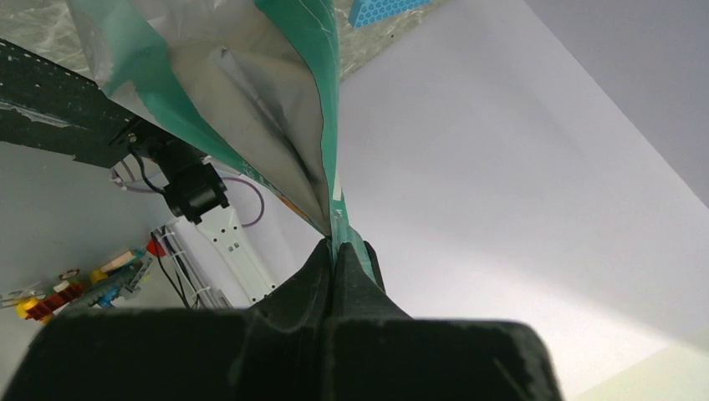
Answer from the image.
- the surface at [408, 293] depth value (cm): 82
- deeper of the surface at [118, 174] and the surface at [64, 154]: surface at [118, 174]
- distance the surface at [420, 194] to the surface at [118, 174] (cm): 59
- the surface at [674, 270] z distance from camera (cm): 74
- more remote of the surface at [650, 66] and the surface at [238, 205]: surface at [238, 205]
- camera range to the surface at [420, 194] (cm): 83
